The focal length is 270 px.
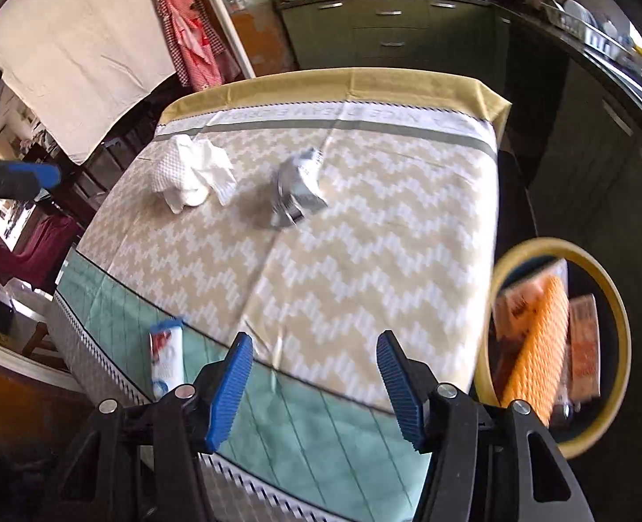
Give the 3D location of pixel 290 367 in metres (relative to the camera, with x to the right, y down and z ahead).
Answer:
(-0.021, 0.075, 0.181)

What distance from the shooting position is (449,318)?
0.17 m

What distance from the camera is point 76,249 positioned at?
343mm

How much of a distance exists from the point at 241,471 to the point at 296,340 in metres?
0.11

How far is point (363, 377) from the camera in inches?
6.62

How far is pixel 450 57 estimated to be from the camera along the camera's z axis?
1.18 meters

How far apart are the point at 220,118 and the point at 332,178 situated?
28.4 centimetres

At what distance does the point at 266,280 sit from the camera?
8.67 inches

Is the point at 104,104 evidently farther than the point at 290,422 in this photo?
Yes

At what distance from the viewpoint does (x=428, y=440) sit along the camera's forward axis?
0.06 metres

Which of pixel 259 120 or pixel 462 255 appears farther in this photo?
pixel 259 120

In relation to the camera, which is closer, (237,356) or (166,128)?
(237,356)

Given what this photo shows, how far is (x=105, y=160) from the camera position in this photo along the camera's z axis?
2.08 metres

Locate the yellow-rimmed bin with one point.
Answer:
(553,343)

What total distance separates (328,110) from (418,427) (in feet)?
1.22

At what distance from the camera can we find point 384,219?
22.6cm

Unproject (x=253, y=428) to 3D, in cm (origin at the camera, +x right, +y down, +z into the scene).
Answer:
(-4.7, 11.9, 16.3)

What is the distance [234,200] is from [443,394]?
27.1cm
